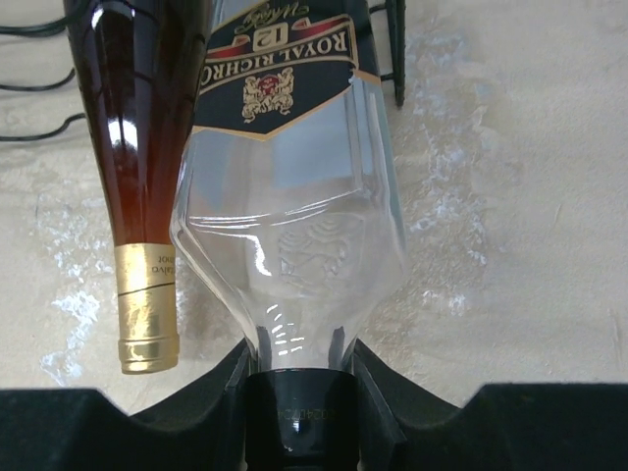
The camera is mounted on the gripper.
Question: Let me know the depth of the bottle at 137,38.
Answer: About 20.1 centimeters

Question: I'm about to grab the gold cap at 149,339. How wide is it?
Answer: About 2.7 centimeters

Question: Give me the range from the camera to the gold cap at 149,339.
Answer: About 20.5 centimeters

